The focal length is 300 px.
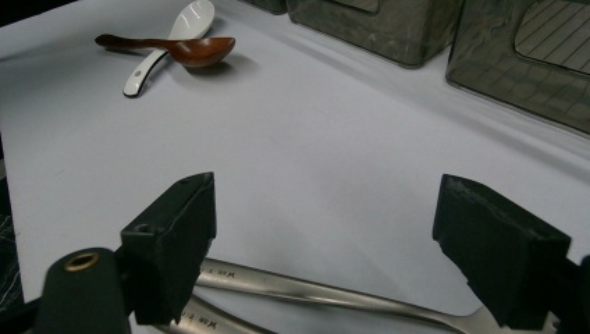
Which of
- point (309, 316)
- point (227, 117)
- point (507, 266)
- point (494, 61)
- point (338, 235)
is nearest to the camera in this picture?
point (507, 266)

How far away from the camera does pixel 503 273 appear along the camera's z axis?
0.226ft

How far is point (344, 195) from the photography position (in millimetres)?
156

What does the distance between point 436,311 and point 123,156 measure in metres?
0.20

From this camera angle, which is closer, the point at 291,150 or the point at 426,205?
the point at 426,205

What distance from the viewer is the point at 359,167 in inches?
6.52

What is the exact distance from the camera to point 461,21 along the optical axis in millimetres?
171

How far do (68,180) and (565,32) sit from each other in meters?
0.36

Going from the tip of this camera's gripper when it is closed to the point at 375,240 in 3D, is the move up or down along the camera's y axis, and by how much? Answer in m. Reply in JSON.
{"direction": "down", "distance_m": 0.024}

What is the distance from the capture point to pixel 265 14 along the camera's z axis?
12.39 inches

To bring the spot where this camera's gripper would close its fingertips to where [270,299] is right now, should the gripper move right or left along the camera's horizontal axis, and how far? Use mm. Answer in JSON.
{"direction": "left", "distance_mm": 19}

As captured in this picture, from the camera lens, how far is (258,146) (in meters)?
0.19

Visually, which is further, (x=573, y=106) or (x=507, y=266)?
(x=573, y=106)

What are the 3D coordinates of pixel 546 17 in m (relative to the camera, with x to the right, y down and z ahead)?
(0.191, -0.115, 0.228)

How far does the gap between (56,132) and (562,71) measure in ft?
1.08

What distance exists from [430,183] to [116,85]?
268 millimetres

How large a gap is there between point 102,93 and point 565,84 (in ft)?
1.06

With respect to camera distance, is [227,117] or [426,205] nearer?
[426,205]

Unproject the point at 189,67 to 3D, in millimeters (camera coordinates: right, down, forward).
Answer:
(-93, -90, 268)

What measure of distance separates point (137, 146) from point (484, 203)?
0.676 feet

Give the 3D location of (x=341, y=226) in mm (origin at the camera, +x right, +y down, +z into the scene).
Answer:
(23, 28, 144)

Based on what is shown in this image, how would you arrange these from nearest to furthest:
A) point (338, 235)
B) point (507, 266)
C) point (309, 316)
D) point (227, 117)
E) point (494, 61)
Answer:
point (507, 266)
point (309, 316)
point (338, 235)
point (494, 61)
point (227, 117)

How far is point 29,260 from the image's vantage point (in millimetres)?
160

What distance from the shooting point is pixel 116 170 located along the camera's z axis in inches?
7.67

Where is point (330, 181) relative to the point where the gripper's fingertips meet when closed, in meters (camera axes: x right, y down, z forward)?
(0.011, -0.001, 0.050)

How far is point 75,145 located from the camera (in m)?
0.22

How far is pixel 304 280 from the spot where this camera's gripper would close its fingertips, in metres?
0.04
